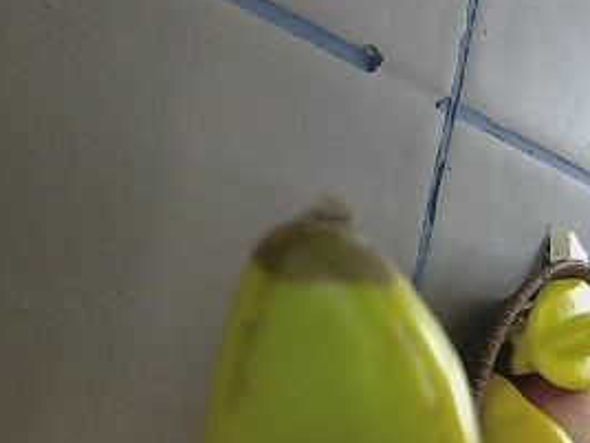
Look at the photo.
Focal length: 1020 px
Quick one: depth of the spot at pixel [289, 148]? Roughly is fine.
It's roughly 0.53 m from the lens.

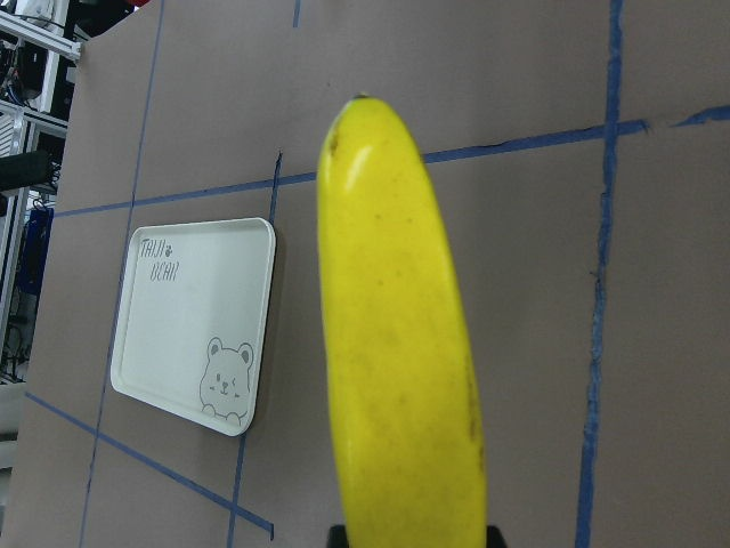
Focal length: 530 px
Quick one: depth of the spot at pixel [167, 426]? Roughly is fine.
It's roughly 0.75 m from the lens.

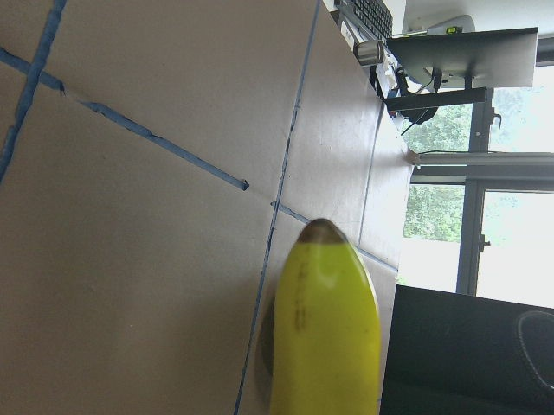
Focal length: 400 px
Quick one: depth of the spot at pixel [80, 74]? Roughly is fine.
It's roughly 0.36 m from the lens.

